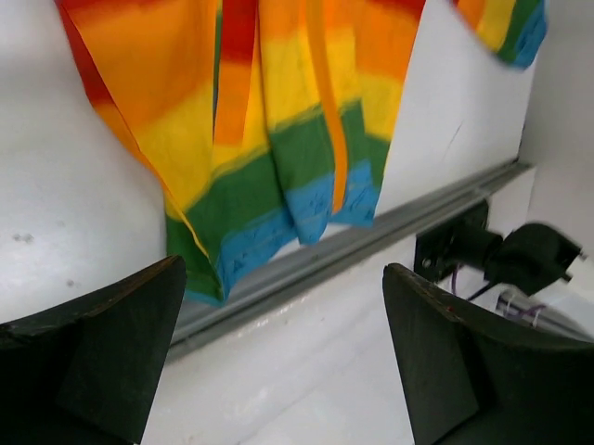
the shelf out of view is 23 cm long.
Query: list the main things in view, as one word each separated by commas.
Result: fabric, gripper, rail, table, cable
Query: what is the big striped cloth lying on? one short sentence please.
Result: it's lying on a white surface.
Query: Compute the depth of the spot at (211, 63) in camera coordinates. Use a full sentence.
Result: The distance between the lens and the spot at (211, 63) is 23.4 cm.
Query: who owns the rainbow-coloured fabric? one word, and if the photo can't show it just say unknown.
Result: unknown
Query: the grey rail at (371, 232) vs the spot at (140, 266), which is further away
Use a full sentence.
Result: Comparing the spot at (140, 266) and the grey rail at (371, 232), the more distant object is the grey rail at (371, 232).
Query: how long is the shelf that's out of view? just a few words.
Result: 23 cm long
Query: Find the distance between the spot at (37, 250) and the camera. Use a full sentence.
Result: The z-distance from the camera to the spot at (37, 250) is 21.7 cm.
